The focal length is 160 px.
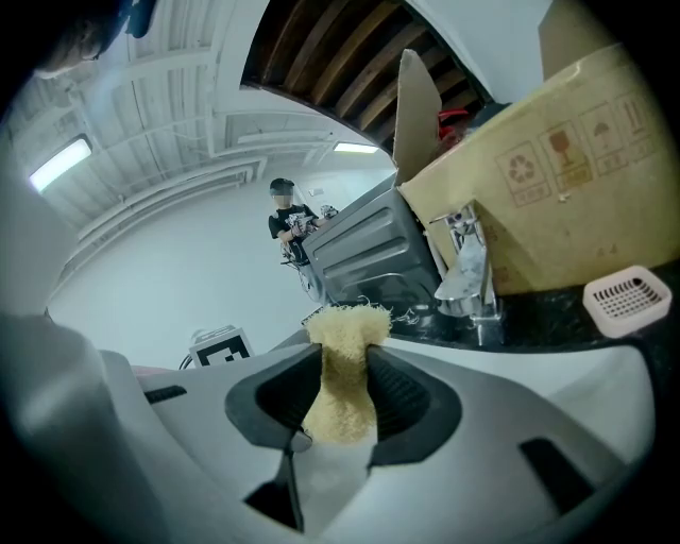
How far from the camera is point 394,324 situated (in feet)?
1.018

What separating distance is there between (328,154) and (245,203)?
1828 mm

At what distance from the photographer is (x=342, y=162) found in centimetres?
285.5

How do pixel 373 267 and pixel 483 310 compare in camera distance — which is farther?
pixel 373 267

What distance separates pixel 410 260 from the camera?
45.2 centimetres

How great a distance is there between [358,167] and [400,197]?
3.244m

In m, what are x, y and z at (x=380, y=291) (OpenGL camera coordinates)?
(0.140, -0.084, -0.569)

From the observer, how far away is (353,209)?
495 millimetres

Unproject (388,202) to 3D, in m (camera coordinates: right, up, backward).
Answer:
(0.127, 0.183, -0.417)

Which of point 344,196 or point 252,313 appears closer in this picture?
point 252,313

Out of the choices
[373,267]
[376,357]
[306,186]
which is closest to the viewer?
[376,357]

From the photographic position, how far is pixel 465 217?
0.521ft

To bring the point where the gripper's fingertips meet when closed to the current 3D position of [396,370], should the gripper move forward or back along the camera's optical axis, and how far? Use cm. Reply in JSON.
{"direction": "back", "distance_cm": 3.4}

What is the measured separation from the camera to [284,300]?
6.539 ft

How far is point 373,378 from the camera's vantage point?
9.4 centimetres

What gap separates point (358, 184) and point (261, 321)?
9.607 ft

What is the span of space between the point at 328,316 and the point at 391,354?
50 millimetres

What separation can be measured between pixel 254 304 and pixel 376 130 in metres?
2.490

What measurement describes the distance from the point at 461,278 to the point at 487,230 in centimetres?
12.5

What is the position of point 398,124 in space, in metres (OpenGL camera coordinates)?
(0.082, 0.208, -0.180)

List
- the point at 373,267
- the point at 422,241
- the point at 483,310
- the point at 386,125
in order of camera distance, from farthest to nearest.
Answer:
1. the point at 386,125
2. the point at 373,267
3. the point at 422,241
4. the point at 483,310

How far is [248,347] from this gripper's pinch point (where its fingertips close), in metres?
0.117

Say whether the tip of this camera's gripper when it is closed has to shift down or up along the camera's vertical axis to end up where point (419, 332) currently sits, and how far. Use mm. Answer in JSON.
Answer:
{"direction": "down", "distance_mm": 58}

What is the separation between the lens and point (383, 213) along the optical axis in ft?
1.444

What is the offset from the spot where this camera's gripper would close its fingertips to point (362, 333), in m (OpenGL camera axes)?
(0.021, 0.008, -0.001)

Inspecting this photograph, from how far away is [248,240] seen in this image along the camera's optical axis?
6.206ft

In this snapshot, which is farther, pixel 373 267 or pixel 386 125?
pixel 386 125
